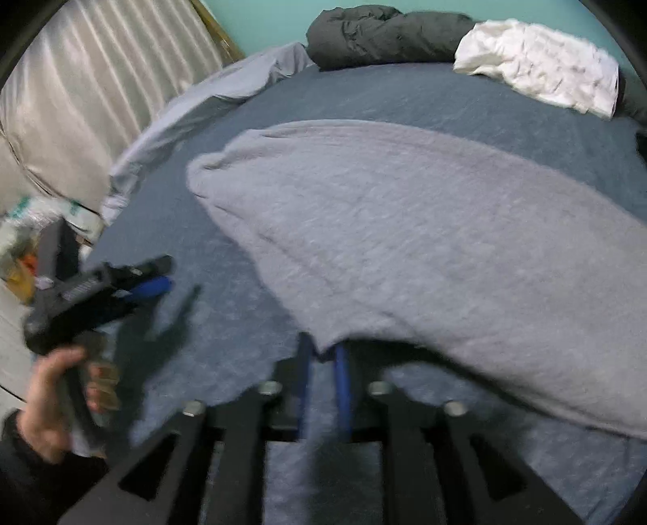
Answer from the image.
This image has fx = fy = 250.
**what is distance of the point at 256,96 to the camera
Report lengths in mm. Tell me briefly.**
The point at 256,96 has a depth from the camera of 739 mm.

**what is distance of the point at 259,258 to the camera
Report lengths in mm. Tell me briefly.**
The point at 259,258 has a depth from the camera of 198 mm.

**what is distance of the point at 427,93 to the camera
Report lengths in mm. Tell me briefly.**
The point at 427,93 has a depth from the camera of 314 mm.

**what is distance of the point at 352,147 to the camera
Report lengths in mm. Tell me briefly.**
The point at 352,147 has a depth from the camera of 229 mm.

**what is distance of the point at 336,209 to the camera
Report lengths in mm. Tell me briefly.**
The point at 336,209 has a depth from the camera of 185 mm.

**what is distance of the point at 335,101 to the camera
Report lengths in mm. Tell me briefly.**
The point at 335,101 has a depth from the camera of 400 mm.

